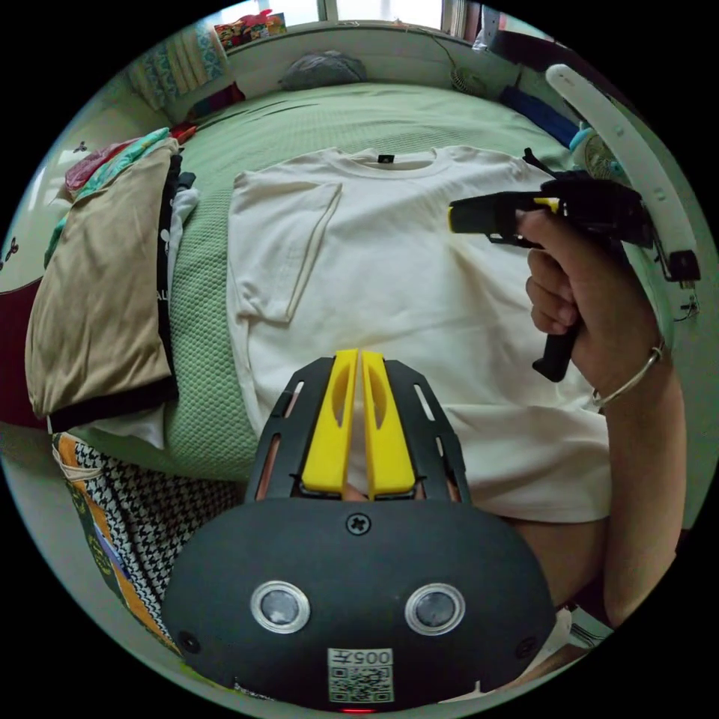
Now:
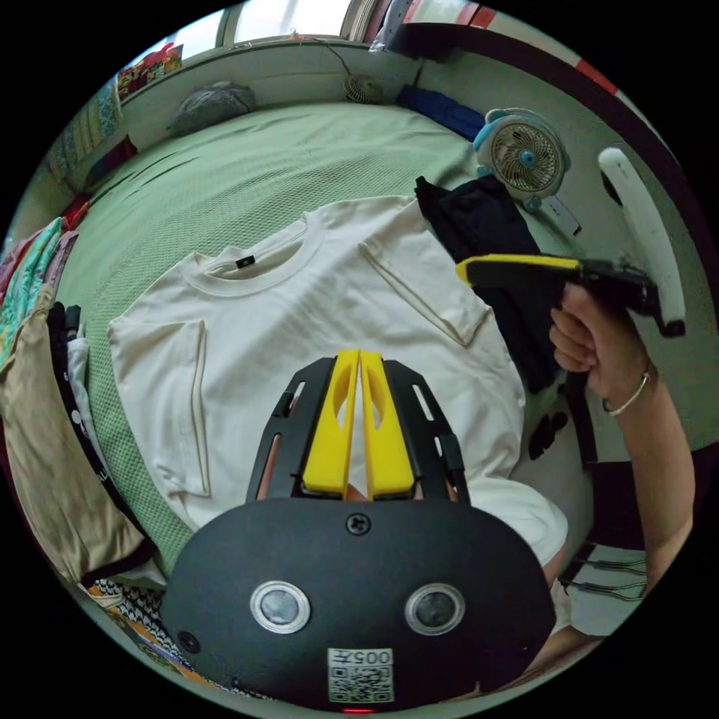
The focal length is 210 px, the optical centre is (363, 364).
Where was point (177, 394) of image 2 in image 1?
[297, 227]
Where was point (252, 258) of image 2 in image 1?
[391, 158]
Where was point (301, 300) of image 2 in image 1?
[434, 190]
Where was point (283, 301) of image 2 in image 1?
[419, 187]
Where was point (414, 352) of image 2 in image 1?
[523, 259]
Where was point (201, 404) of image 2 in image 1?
[322, 237]
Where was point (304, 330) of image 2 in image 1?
[433, 211]
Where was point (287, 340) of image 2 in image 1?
[417, 212]
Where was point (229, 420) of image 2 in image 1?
[346, 254]
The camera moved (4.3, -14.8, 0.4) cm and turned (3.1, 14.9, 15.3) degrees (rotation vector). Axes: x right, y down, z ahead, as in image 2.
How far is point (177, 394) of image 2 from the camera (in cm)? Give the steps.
In image 1: (297, 227)
Lens distortion: too large to triangulate
Depth ≈ 17.8 cm
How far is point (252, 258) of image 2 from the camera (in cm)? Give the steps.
In image 1: (391, 158)
Lens distortion: too large to triangulate
Depth ≈ 21.8 cm
